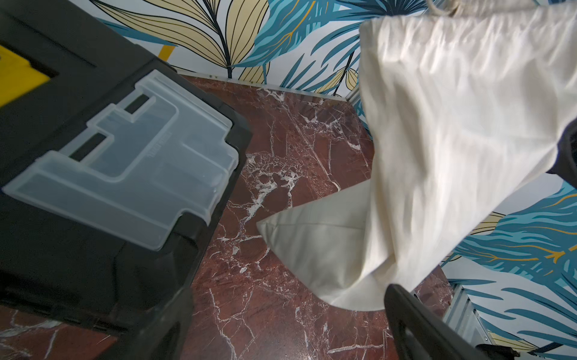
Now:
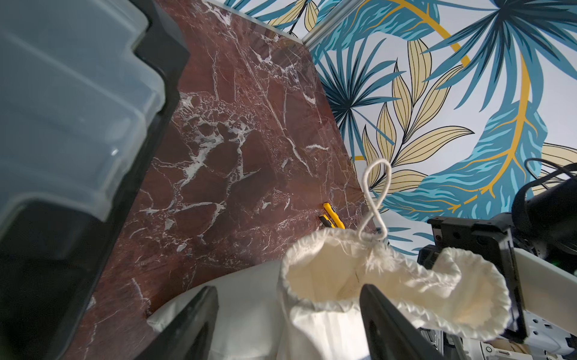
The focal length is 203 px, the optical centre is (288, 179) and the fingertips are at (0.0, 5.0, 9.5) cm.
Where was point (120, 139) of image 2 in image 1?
[217, 184]
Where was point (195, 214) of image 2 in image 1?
[253, 244]
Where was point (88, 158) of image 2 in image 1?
[204, 194]
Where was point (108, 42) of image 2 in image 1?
[215, 138]
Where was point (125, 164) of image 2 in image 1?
[218, 197]
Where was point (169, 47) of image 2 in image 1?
[242, 133]
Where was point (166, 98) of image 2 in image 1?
[239, 161]
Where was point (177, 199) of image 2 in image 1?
[241, 231]
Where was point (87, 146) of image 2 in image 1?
[204, 188]
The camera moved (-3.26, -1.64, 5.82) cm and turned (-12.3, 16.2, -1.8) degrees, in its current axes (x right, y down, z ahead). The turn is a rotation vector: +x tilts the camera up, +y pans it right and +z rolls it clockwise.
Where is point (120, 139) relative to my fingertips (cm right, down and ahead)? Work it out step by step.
Match in image 1: (217, 184)
Lens distortion: small
With the camera's turn undone = (217, 184) rotated by (12.3, -16.2, 1.8) degrees = (141, 133)
Parallax in x = 141 − 120 = 21 px
Pixels from centre = 141 − 288 = -147 px
Depth = (focal length × move right − pixels from centre × move ahead) / parallax = (203 × (-3.26) − (-147) × 5.82) / 21 = (-661.78 − (-855.54)) / 21 = 193.76 / 21 = 9.2 cm
Right of the camera = (x − centre x) × depth / focal length = (120 − 288) × 9.2 / 203 = -7.6 cm
Down from the camera = (y − centre y) × depth / focal length = (139 − 179) × 9.2 / 203 = -1.8 cm
Offset = (right, down, depth) − fingertips = (-7.6, -1.8, 9.2) − (0.0, 5.0, 9.5) = (-7.6, -6.8, -0.3) cm
Would closing now pinch that exact spot? no
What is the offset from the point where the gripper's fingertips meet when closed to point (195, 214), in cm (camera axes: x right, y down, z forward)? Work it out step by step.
Match in image 1: (253, 244)
Lens distortion: small, but non-square pixels can throw off triangulation
Depth ≈ 27.9 cm
Right of the camera ≈ -12.8 cm
Down from the camera ≈ 4.6 cm
Offset = (right, down, depth) − fingertips = (-12.8, 4.6, 27.9) − (0.0, 5.0, 9.5) = (-12.8, -0.4, 18.4) cm
Would closing now pinch that exact spot? no
